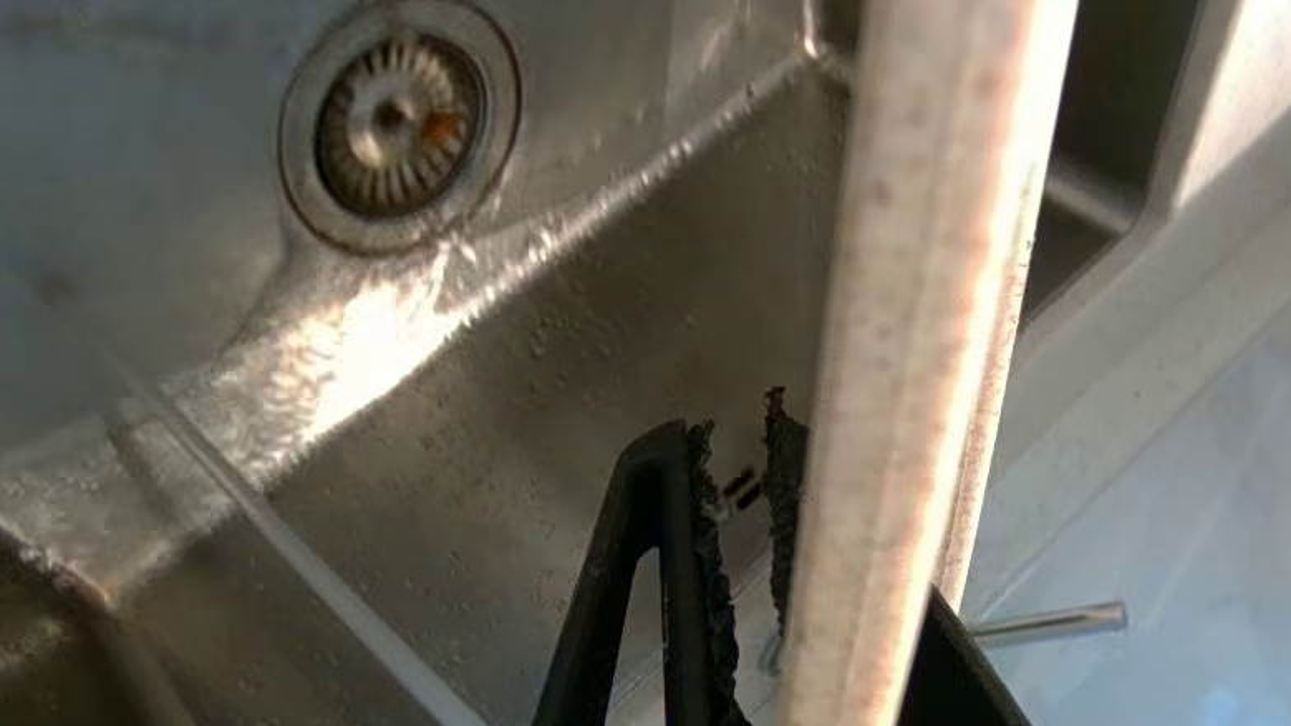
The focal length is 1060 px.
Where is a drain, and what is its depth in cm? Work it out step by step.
Pixel: (403, 95)
Opposite edges: (397, 0), (397, 249)
Size in pixels = 249 - 0 = 249 px
True size ~ 10.8 cm
Distance = focal length * true size / size in pixels = 1060 * 10.8 / 249 = 46.0 cm
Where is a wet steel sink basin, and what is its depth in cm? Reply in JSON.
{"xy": [93, 476], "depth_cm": 45.2}
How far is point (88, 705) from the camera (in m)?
0.418
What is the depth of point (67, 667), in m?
0.427
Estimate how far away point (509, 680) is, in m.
0.458
